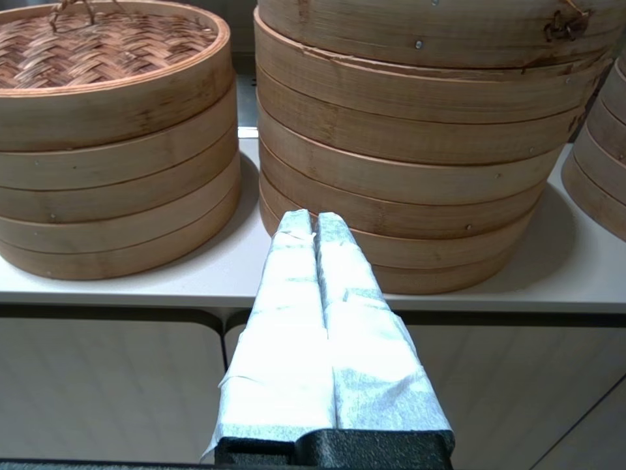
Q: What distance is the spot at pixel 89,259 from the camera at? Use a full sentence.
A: The camera is separated from the spot at pixel 89,259 by 14.1 inches.
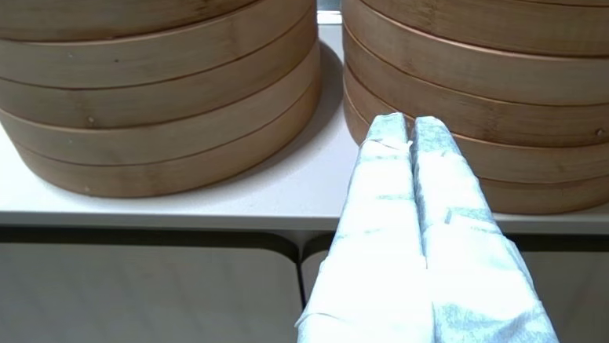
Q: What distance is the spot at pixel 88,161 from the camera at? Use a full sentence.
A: The camera is separated from the spot at pixel 88,161 by 15.1 inches.
